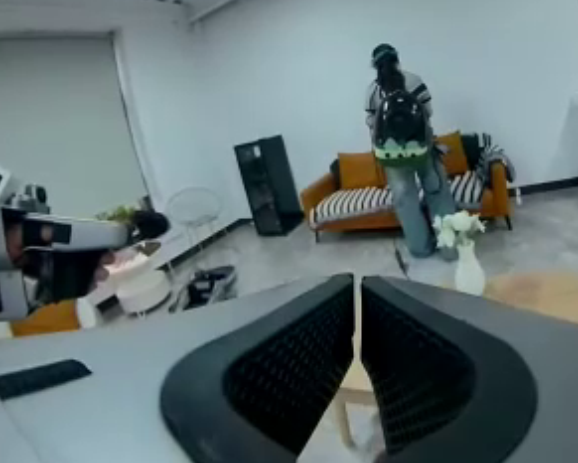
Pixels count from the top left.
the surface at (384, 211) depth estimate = 226 cm
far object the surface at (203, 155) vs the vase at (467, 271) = the surface at (203, 155)
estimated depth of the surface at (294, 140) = 309 cm
